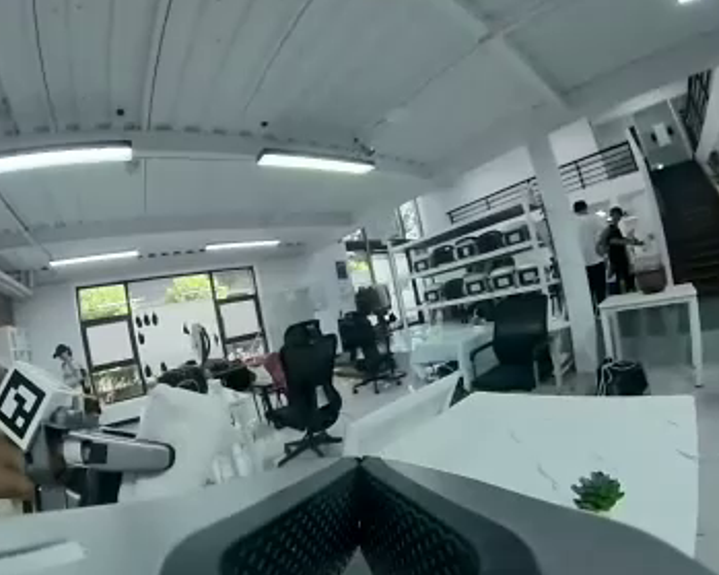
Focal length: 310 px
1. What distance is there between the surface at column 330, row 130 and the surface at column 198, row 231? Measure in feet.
approximately 8.1 ft
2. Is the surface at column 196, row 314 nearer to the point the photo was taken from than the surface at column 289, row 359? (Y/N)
N
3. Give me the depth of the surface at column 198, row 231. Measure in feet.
approximately 13.6 ft
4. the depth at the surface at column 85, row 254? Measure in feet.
approximately 11.5 ft
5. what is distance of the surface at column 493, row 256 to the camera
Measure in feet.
approximately 10.1 ft
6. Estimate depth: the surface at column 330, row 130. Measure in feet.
approximately 9.5 ft
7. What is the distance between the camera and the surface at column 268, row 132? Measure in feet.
approximately 8.8 ft
